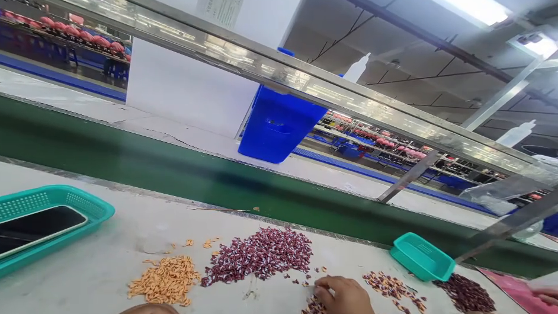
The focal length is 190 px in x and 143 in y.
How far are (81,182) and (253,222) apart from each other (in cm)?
44.6

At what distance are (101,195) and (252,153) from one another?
0.659 meters

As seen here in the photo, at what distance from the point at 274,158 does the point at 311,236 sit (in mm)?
573

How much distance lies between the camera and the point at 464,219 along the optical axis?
1471 millimetres

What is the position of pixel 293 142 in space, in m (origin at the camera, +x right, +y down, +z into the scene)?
(0.069, -0.098, 0.972)

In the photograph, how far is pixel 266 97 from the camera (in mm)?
860

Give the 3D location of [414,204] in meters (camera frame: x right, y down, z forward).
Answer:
(0.922, 0.437, 1.315)

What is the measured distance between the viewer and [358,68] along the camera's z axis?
0.441 metres

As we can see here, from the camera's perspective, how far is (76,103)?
824 mm

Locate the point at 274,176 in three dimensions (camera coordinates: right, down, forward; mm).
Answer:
(-25, 121, 869)

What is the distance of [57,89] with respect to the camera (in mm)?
949

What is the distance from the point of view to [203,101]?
1047 mm

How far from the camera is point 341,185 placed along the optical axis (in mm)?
1122

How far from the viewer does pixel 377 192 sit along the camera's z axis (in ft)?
3.997

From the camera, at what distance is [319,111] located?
0.914m

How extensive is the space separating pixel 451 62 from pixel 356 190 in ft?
21.997
